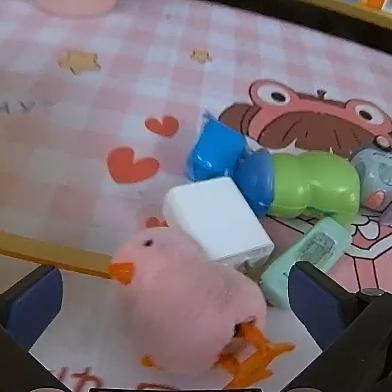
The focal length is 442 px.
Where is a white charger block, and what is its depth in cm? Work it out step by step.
Position in the image: (216, 222)
Edges: (188, 183), (245, 270)
Span in pixels = √((245 − 188)² + (270 − 183)²) = 104 px
Real span ≈ 5.6 cm
Depth = focal length × real span / span in pixels = 442 × 5.6 / 104 = 23.8 cm
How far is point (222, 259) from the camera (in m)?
0.21
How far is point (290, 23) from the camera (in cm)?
48.3
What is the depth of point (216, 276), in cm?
17.7
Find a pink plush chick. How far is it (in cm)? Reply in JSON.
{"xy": [193, 305], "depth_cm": 16.7}
